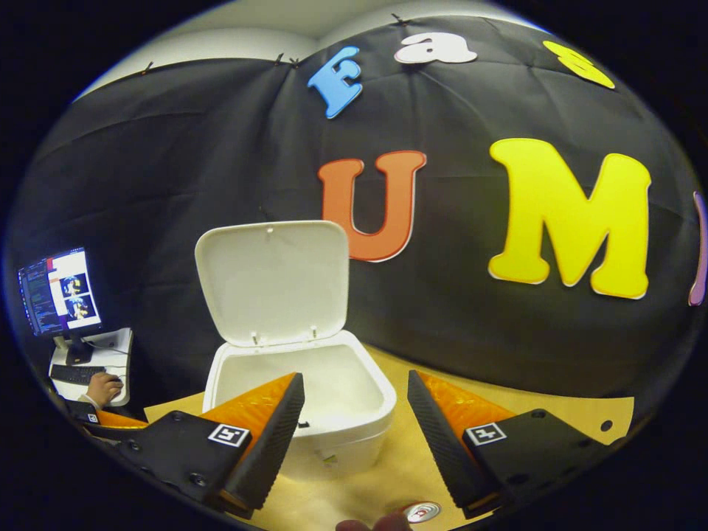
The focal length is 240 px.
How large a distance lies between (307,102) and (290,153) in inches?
9.09

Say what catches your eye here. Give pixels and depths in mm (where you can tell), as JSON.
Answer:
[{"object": "lit computer monitor", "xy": [59, 291]}, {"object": "keyboard", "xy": [74, 374]}, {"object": "lid", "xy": [273, 284], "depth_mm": 306}, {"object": "bin", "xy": [304, 413]}, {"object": "pop can", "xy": [421, 511]}]

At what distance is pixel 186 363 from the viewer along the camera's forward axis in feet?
2.58

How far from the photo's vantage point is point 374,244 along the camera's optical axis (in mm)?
577

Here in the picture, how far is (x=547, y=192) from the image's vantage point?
0.30m

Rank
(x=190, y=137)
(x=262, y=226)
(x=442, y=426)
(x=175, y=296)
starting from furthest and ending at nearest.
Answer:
(x=175, y=296), (x=190, y=137), (x=262, y=226), (x=442, y=426)

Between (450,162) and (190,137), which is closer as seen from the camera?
(450,162)

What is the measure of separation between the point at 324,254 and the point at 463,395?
0.840ft

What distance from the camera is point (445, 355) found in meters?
0.52

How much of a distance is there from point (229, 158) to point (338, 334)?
710 mm

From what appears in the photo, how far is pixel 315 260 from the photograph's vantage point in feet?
1.03

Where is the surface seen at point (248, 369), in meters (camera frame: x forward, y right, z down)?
(0.318, -0.171, 0.189)

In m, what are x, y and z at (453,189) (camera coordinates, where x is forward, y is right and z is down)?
(0.421, 0.198, -0.173)

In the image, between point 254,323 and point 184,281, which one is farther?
point 184,281

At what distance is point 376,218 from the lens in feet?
1.87

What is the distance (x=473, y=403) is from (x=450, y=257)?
0.40 m

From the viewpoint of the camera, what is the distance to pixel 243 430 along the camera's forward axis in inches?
2.56

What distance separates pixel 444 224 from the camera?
44.9 cm
